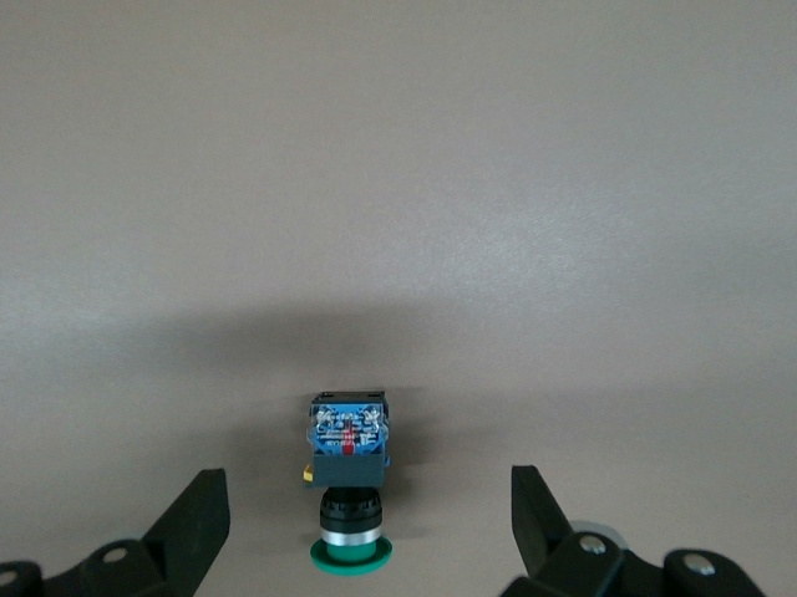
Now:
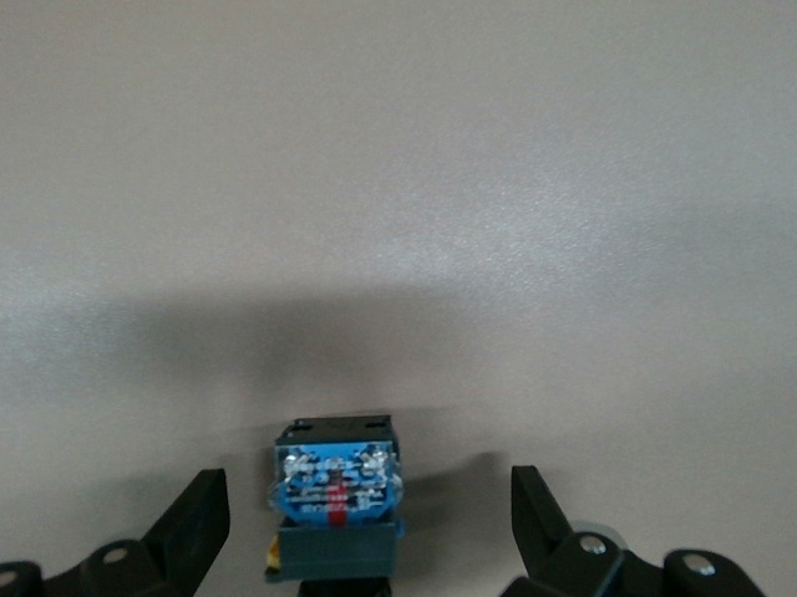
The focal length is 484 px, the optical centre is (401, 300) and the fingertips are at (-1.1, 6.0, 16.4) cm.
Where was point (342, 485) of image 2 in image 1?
[351, 429]
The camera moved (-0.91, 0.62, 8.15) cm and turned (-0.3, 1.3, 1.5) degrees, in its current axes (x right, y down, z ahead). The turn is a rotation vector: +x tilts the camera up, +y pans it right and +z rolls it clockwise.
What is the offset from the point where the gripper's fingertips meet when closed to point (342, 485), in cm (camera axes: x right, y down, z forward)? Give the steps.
Match in image 1: (351, 429)
Lens distortion: small
Corrected for the turn = (351, 429) rotated by (0.3, -1.3, -1.5) degrees = (343, 428)
Shift in y = 428 − 485 = -57 px
Pixels from centre = 428 − 300 = 128 px
Depth = (focal length × move down − pixels from centre × move ahead) / shift = (484 × 0.62 − 128 × 8.15) / (-57) = (300.08 − 1043.2) / (-57) = -743.12 / (-57) = 13.0 cm
Right of the camera = (x − centre x) × depth / focal length = (342 − 401) × 13.0 / 484 = -1.6 cm
Down from the camera = (y − centre y) × depth / focal length = (485 − 300) × 13.0 / 484 = 5.0 cm
Offset = (right, down, depth) − fingertips = (-1.6, 5.0, 13.0) − (-1.1, 6.0, 16.4) = (-0.5, -1.0, -3.4) cm
Between the fingers? maybe
